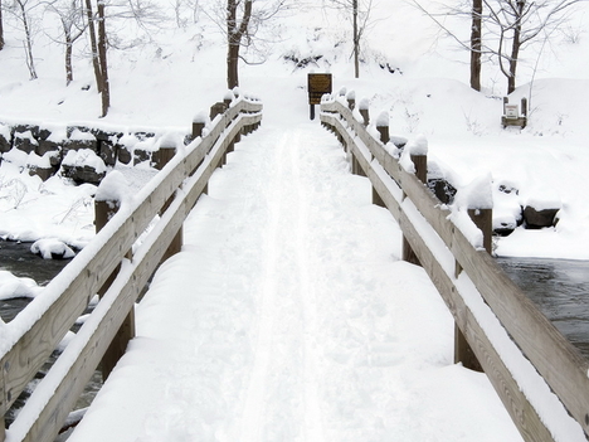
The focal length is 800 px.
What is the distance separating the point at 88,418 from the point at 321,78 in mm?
21512

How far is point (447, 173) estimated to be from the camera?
12507 mm

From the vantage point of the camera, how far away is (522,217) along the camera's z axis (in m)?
12.4

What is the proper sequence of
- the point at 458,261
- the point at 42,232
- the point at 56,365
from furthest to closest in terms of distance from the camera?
1. the point at 42,232
2. the point at 458,261
3. the point at 56,365

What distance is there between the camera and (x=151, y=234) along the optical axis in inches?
229

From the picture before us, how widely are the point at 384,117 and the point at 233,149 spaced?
492 centimetres

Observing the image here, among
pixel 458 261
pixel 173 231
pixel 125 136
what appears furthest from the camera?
pixel 125 136

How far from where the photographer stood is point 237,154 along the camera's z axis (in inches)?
593

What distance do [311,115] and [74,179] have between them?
379 inches

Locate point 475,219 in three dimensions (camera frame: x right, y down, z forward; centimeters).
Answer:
(115, -1, 510)

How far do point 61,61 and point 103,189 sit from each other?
26.1m

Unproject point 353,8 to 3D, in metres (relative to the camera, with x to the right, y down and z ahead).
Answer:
(2.12, -7.72, 29.32)

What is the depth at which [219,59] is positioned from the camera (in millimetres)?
28616

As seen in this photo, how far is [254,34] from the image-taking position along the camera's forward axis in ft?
98.0

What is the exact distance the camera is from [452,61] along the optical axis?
27.1 meters

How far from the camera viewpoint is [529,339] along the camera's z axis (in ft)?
9.94

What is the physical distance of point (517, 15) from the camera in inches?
813

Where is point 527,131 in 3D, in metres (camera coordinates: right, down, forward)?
(5.66, -2.16, 19.55)

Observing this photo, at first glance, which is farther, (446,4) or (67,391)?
(446,4)

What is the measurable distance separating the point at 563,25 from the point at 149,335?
23.5 metres

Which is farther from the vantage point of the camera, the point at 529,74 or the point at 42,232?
the point at 529,74

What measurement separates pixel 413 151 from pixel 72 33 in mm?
24549

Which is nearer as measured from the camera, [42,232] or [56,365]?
[56,365]
